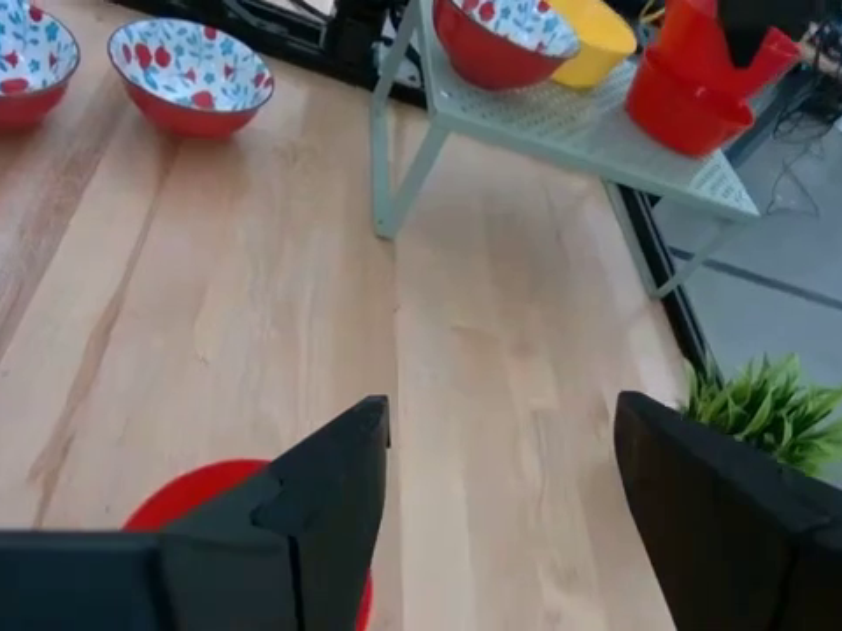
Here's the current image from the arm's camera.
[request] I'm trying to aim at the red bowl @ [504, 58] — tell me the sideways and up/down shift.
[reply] Jog 3.3 cm right and 8.9 cm up.
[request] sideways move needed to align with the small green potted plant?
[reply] About 18.6 cm right.
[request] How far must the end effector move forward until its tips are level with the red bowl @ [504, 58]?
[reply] 34.9 cm.
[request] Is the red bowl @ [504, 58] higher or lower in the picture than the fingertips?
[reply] In the picture, the red bowl @ [504, 58] appears higher than the fingertips.
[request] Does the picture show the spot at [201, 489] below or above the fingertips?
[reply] The spot at [201, 489] appears below the fingertips in the picture.
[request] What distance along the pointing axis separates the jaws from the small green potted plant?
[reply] Around 21.4 cm to go.
